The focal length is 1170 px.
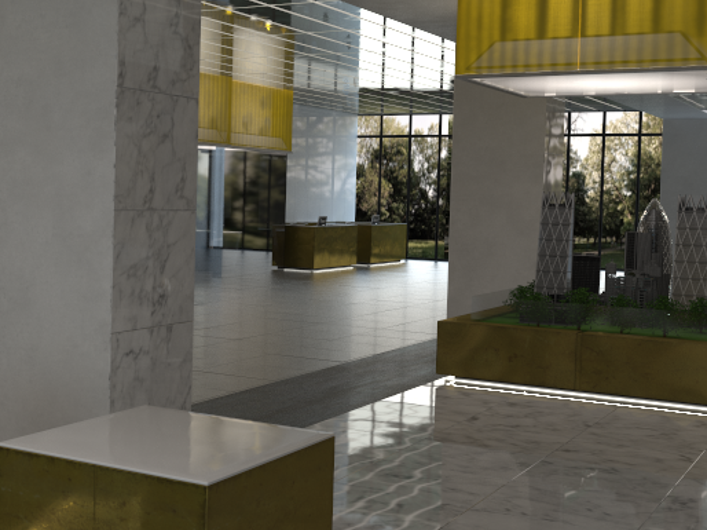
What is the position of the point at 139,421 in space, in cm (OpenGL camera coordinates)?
(-125, -93, -692)

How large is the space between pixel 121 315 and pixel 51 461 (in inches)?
144

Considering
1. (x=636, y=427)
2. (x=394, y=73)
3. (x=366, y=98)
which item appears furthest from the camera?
(x=366, y=98)

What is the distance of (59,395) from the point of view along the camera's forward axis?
9599 millimetres

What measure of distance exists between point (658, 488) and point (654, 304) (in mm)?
5803

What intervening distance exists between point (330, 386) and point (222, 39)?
12004 millimetres

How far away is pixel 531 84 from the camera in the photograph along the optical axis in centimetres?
1759

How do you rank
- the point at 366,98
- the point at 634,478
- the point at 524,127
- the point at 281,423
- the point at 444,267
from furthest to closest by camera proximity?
the point at 444,267
the point at 366,98
the point at 524,127
the point at 281,423
the point at 634,478

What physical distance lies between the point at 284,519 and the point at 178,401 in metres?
4.21

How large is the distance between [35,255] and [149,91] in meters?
1.69

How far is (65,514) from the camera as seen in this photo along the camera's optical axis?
592cm

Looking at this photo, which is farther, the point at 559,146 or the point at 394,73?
the point at 394,73

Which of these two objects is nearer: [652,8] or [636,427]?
[636,427]

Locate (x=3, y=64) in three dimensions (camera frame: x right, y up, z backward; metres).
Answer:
(-2.95, 1.73, -9.69)

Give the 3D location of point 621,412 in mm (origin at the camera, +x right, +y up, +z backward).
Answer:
(3072, -1758, -15499)

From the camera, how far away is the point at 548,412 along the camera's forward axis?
15147 mm

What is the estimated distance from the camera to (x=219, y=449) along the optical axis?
6.34 m

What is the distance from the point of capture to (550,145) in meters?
22.4

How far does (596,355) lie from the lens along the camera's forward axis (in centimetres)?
1632

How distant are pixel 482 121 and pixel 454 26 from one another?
2536 millimetres

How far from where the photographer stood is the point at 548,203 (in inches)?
743

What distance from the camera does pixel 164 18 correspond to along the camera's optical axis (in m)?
9.90

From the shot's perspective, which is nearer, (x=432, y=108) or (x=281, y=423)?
(x=281, y=423)
